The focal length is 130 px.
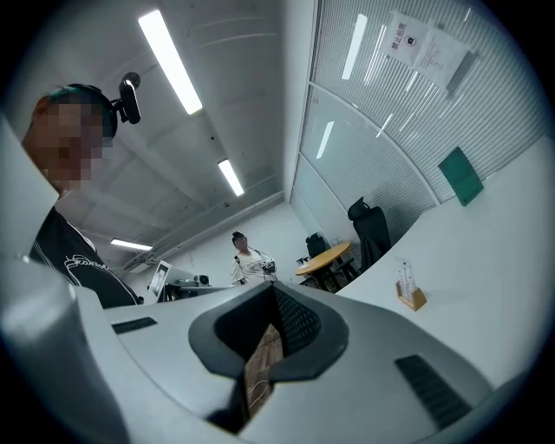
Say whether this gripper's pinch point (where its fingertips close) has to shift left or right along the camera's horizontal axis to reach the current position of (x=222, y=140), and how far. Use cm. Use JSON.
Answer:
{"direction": "left", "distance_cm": 115.1}

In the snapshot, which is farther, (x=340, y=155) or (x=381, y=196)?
(x=340, y=155)

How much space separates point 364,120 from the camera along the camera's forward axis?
32.38 inches

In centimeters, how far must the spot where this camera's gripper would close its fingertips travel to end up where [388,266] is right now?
72.7

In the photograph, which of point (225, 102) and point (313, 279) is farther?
point (313, 279)

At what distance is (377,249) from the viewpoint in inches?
37.36

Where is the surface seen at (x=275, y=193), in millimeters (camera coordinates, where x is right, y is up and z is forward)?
(-28, 825, 4057)

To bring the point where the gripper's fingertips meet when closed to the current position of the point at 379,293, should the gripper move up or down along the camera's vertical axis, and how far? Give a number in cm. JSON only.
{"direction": "down", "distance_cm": 23.4}

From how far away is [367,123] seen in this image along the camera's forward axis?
0.822 meters

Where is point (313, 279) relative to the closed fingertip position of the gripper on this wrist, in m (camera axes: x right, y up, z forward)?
(1.098, -1.693, 3.464)

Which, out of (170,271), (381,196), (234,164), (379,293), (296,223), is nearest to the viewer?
(170,271)

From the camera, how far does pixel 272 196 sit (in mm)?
4023

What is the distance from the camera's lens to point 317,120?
1.319 m

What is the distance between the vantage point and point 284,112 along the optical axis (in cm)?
175.5

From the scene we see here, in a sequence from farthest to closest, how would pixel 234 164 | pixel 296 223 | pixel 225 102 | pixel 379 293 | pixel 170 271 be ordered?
pixel 296 223
pixel 234 164
pixel 225 102
pixel 379 293
pixel 170 271

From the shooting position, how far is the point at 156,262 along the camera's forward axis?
382.1 centimetres

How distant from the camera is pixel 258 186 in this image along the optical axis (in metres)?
4.267

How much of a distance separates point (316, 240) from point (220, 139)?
3297 mm

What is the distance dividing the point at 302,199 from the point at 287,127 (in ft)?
5.521

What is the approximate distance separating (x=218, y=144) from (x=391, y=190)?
325.6 cm

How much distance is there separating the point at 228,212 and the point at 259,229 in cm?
120.5

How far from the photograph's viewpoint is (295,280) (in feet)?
12.646

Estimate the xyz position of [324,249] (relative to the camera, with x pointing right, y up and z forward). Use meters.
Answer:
(1.176, -0.709, 3.030)

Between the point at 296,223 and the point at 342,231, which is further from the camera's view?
the point at 296,223

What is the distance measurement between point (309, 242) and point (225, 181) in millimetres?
3111

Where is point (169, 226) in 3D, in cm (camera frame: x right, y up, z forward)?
(-387.6, -24.3, 400.1)

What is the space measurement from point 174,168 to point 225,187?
1682mm
